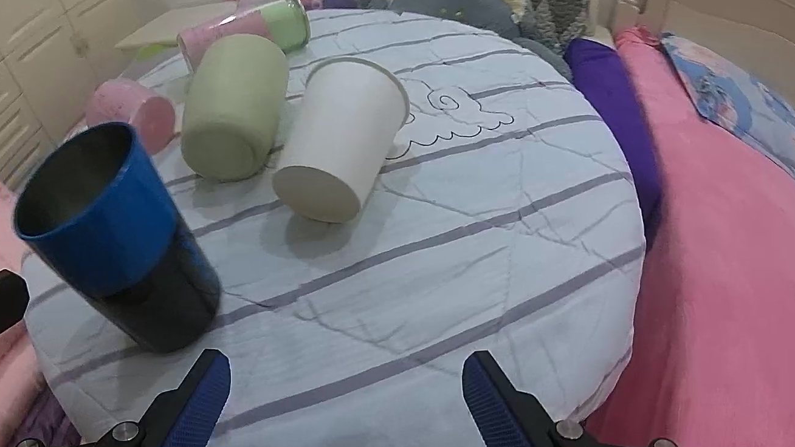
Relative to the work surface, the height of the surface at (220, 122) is 50 mm.
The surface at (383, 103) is 49 mm above the work surface.
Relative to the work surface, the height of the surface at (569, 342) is 0 mm.
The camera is 173 mm above the work surface.
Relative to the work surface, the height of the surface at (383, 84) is 56 mm.
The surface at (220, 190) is 0 mm above the work surface.
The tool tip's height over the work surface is 46 mm.
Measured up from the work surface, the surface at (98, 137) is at 102 mm.
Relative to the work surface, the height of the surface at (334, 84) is 60 mm.
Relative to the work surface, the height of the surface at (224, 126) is 48 mm.
